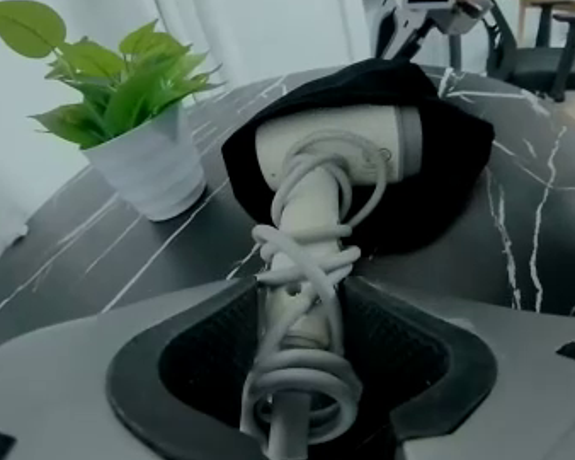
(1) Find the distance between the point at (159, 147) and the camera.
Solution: 19.1cm
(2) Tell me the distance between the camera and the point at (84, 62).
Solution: 13.5cm
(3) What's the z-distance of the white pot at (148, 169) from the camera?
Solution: 19.8cm
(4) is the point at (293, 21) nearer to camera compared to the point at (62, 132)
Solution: no
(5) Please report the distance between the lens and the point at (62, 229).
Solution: 29.8cm
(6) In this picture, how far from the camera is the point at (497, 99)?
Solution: 22.9cm
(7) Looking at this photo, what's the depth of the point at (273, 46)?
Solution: 83.6cm
